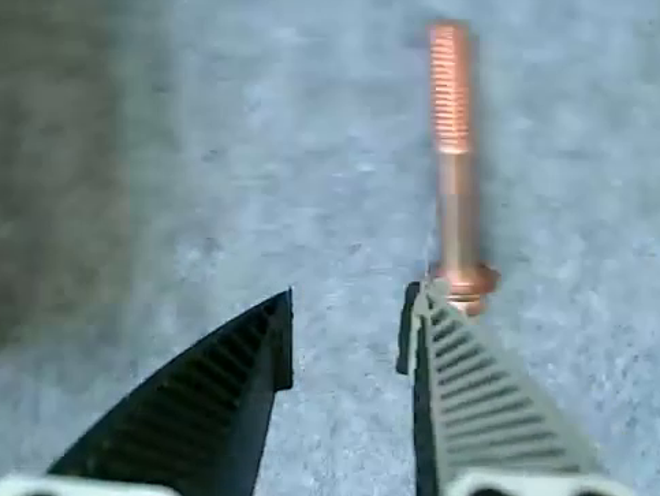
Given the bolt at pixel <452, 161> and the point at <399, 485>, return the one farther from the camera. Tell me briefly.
The point at <399, 485>.

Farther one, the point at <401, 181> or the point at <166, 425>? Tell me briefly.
The point at <401, 181> is the more distant one.

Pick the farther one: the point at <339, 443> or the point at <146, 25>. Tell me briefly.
The point at <339, 443> is farther.

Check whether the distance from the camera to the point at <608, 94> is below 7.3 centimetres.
no

